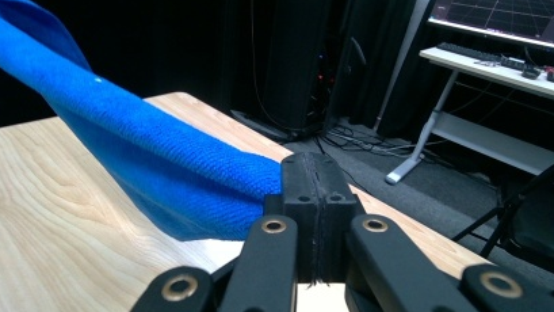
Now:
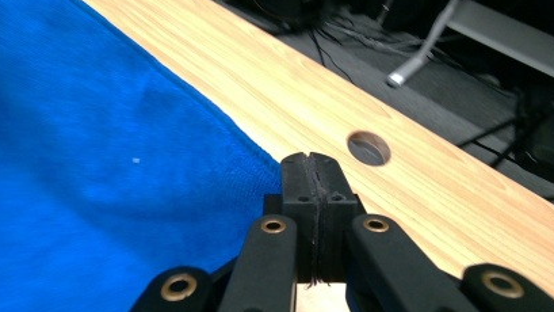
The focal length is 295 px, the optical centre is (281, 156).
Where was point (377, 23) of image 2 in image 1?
[373, 131]
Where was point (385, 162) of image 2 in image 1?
hidden
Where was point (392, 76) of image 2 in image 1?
[388, 175]
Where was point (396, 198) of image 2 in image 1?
hidden
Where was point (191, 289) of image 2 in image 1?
on the gripper
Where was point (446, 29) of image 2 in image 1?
[431, 135]
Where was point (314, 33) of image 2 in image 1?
[319, 140]
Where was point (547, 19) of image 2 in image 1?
[515, 128]
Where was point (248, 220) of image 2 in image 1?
hidden
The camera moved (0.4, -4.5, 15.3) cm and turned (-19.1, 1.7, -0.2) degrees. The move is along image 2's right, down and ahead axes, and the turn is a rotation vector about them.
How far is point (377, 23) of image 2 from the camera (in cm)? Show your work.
Match in image 1: (373, 131)
Lens distortion: small
With the camera's turn undone = (373, 131) rotated by (19.1, -1.7, 0.2) degrees = (371, 26)
Shift in x = 371 - 377 = -6 px, too small to triangulate
Estimated depth ~ 197.6 cm
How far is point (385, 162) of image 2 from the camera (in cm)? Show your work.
Match in image 1: hidden, so can't triangulate
Estimated depth ~ 31.0 cm
